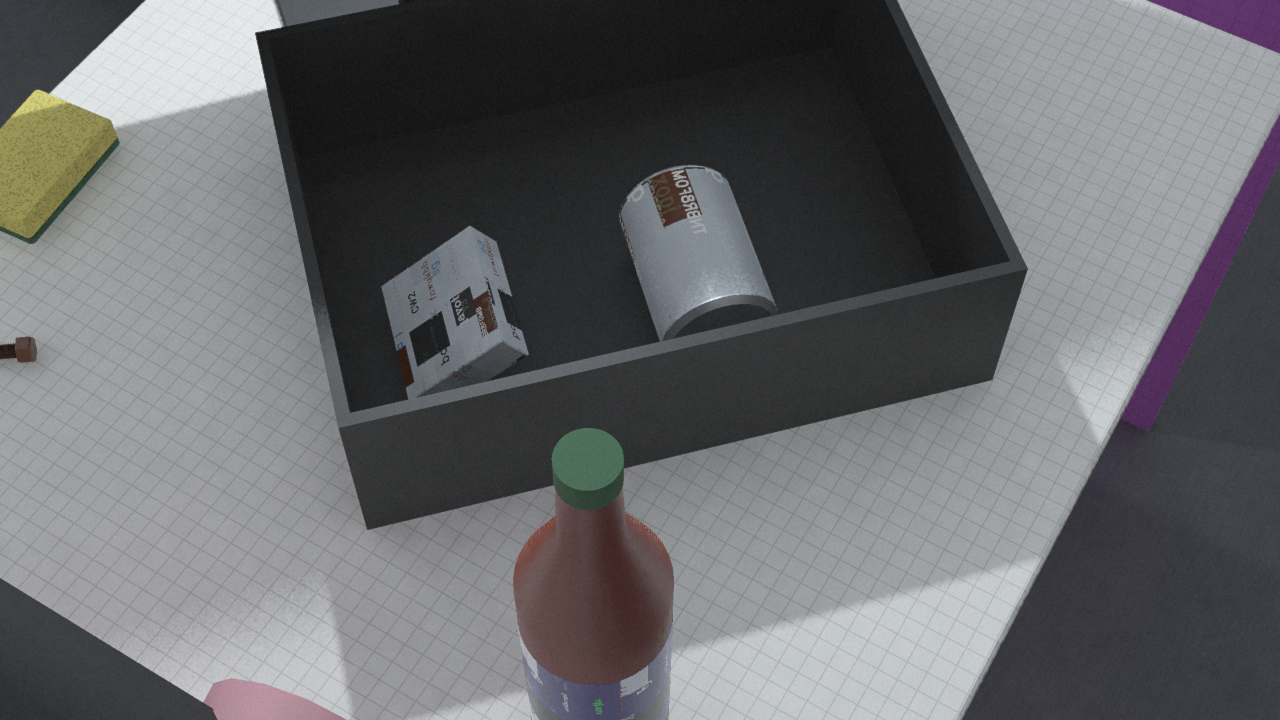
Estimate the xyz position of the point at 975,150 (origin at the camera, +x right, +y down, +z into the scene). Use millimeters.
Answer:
(231, -144, 1207)

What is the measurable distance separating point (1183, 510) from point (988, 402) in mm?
933

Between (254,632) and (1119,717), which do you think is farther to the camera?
(1119,717)

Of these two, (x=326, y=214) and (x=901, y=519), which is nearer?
(x=901, y=519)

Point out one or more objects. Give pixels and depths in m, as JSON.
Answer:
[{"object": "can", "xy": [693, 253], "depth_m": 1.059}, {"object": "sponge", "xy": [48, 161], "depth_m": 1.169}]

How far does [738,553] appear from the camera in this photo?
1.040m

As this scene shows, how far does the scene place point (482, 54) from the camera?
3.820 ft

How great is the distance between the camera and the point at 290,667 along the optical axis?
1000mm

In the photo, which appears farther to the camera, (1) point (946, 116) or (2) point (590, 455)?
(1) point (946, 116)

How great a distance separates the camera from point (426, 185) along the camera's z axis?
1186 millimetres

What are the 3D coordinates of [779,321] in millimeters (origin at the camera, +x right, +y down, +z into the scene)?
(78, -22, 985)

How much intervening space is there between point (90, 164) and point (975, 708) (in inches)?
42.21

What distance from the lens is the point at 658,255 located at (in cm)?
107.1

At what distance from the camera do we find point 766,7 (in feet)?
3.943

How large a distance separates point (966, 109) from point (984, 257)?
0.214 metres

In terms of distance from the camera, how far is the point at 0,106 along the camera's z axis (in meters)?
2.251

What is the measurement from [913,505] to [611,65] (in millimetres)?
376

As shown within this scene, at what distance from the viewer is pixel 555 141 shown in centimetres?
120.7
